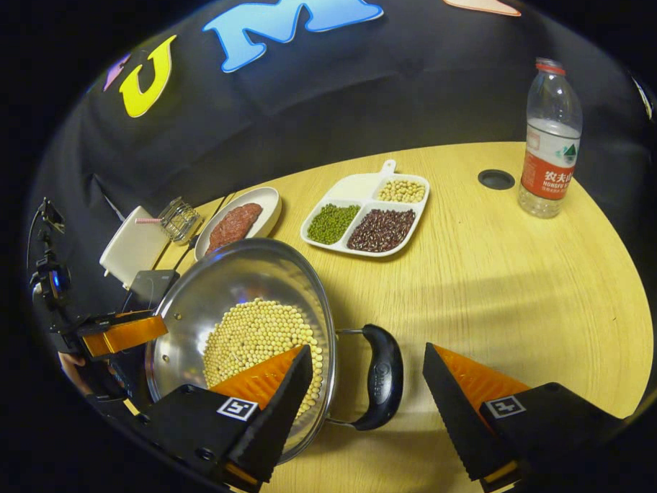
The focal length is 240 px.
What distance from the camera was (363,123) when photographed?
40.2 cm

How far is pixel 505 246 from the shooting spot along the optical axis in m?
0.19

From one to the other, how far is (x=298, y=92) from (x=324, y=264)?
0.39m

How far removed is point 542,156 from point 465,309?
0.19 meters

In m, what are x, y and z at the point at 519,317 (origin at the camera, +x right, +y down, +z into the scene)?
(0.162, 0.070, 0.140)

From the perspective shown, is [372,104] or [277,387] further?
[372,104]

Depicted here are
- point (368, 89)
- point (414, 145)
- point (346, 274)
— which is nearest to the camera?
point (346, 274)

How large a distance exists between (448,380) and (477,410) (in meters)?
0.03

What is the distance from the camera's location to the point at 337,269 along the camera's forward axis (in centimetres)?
27.1

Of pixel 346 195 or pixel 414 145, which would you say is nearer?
pixel 346 195

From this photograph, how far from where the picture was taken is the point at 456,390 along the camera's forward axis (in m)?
0.07

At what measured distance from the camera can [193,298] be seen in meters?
0.27

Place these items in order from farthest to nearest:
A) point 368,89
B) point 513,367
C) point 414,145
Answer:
1. point 414,145
2. point 368,89
3. point 513,367

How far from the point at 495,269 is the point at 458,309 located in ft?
0.20

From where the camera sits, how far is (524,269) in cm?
16.4

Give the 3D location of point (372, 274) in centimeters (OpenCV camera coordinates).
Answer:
(4.7, 3.5, 24.4)

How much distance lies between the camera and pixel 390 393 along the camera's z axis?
10.7 cm

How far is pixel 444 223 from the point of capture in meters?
0.25

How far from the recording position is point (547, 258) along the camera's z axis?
157mm

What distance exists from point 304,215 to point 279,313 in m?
0.20

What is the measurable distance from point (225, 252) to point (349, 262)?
155 millimetres

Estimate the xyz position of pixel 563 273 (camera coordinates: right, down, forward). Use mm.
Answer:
(229, 28, 137)

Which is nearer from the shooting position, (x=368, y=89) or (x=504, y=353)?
(x=504, y=353)
